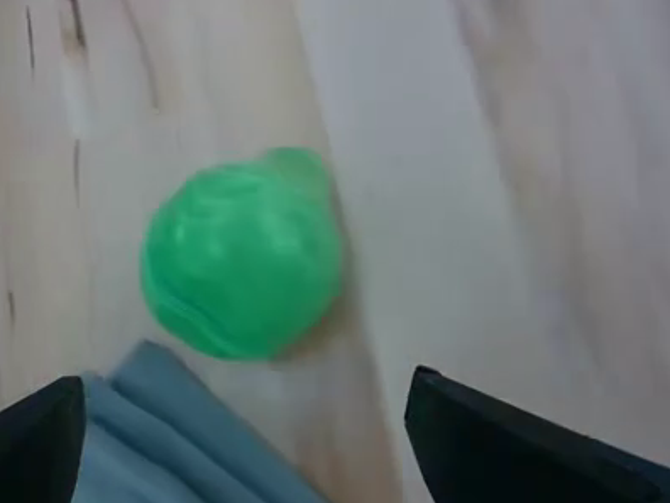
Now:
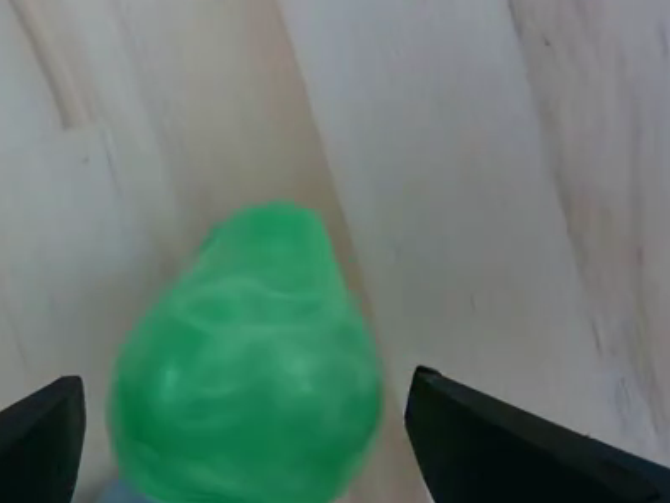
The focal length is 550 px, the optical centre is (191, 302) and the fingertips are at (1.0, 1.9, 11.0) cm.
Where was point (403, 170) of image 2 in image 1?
[378, 136]
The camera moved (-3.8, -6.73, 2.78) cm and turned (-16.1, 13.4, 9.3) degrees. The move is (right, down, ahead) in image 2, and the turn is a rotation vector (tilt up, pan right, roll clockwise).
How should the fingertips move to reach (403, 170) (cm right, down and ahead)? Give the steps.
Same point in image 1: (378, 136)
Lens distortion: small
Corrected for the turn = (378, 136) rotated by (16.1, -13.4, -9.3) degrees = (214, -62)
Disparity in y = -62 - 170 = -232 px
Pixels from centre = -62 - 302 = -364 px
Depth = (focal length × move down - pixels from centre × move ahead) / disparity = (550 × (-6.73) - (-364) × 2.78) / (-232) = (-3701.5 - (-1011.92)) / (-232) = -2689.58 / (-232) = 11.6 cm
Right of the camera = (x - centre x) × depth / focal length = (403 - 191) × 11.6 / 550 = 4.5 cm
Down from the camera = (y - centre y) × depth / focal length = (170 - 302) × 11.6 / 550 = -2.8 cm
Offset = (right, down, depth) - fingertips = (4.5, -2.8, 11.6) - (1.0, 1.9, 11.0) = (3.5, -4.7, 0.6) cm
Between the fingers? no
